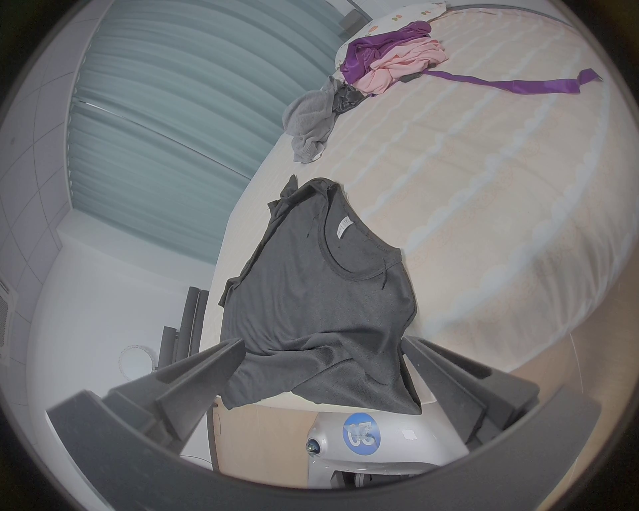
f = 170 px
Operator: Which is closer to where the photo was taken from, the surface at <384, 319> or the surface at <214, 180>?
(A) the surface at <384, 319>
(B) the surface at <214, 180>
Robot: A
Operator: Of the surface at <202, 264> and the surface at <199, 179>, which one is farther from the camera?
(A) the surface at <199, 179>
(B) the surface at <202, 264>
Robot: B
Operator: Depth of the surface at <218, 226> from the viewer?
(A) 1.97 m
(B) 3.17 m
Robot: A
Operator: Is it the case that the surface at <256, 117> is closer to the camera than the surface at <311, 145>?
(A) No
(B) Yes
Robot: A
